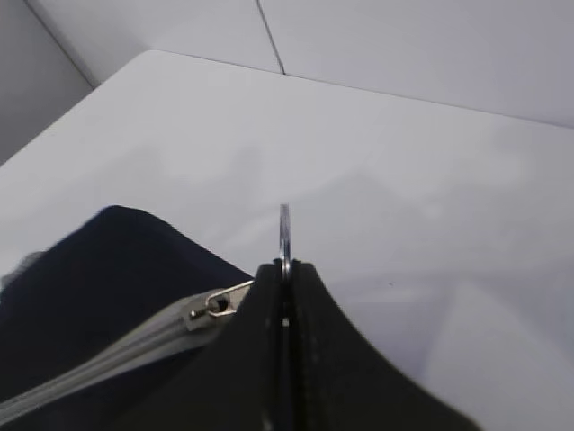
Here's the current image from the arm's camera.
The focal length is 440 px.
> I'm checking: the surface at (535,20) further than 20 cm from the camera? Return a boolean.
True
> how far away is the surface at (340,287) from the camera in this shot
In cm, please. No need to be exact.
36 cm.
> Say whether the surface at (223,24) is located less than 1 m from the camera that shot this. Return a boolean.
True
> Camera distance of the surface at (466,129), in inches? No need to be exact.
16 in.
